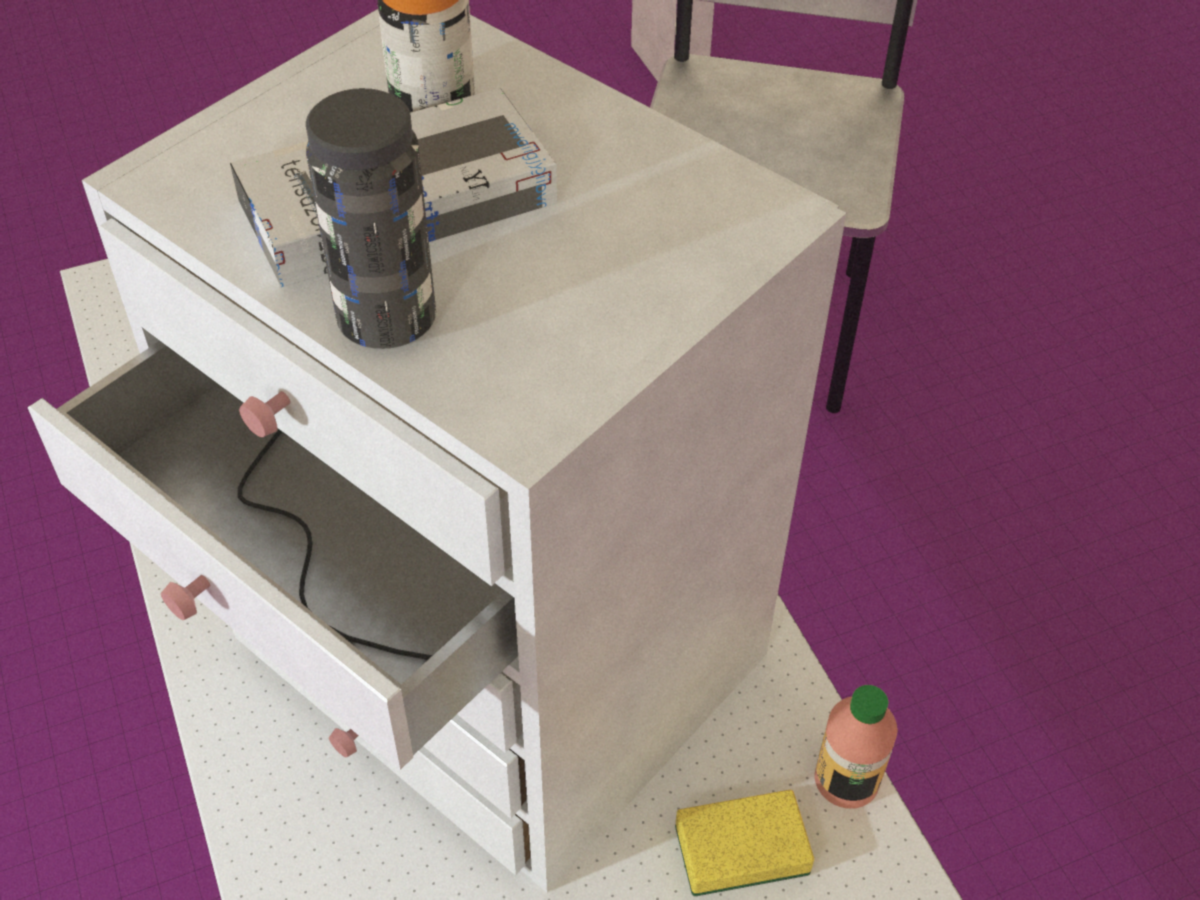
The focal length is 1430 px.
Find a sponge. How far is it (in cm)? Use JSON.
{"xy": [743, 842], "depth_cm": 122.2}
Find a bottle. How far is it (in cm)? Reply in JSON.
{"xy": [856, 748], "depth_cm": 120.3}
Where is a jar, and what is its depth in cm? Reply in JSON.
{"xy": [371, 216], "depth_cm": 79.1}
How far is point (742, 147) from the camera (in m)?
2.468
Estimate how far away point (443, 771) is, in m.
1.181
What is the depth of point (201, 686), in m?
1.351
